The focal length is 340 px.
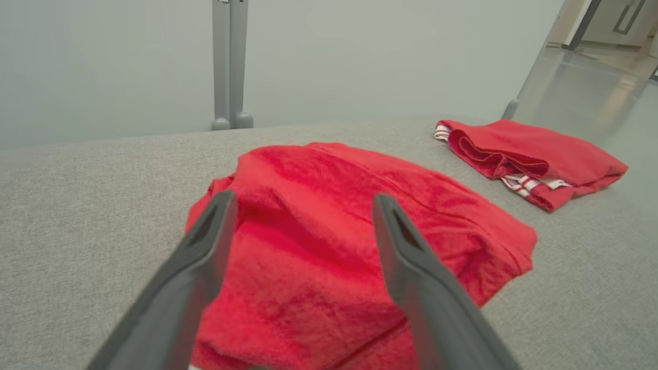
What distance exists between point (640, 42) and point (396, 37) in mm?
4876

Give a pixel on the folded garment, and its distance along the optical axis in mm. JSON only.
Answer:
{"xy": [533, 159], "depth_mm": 388}

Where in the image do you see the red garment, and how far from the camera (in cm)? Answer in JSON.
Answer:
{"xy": [332, 252], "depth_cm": 17.1}

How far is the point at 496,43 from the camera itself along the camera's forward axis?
3.204 feet

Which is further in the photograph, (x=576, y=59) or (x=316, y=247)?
(x=576, y=59)

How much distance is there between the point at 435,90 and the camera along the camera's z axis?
0.967m

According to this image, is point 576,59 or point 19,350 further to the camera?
point 576,59

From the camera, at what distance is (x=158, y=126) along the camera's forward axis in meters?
0.636

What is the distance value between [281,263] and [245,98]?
0.606 metres

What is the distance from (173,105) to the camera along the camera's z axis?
24.71 inches

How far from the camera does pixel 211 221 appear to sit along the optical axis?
0.090m

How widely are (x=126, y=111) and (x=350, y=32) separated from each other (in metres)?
0.490

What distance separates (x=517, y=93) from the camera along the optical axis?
115.6cm

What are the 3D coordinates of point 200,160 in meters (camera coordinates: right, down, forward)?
(-0.132, -0.026, 0.333)

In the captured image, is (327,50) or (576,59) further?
(576,59)

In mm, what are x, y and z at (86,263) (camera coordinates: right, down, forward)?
(-161, 53, 205)

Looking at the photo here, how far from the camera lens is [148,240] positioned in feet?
0.757

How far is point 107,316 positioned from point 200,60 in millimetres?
539

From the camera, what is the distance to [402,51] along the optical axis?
0.836 metres
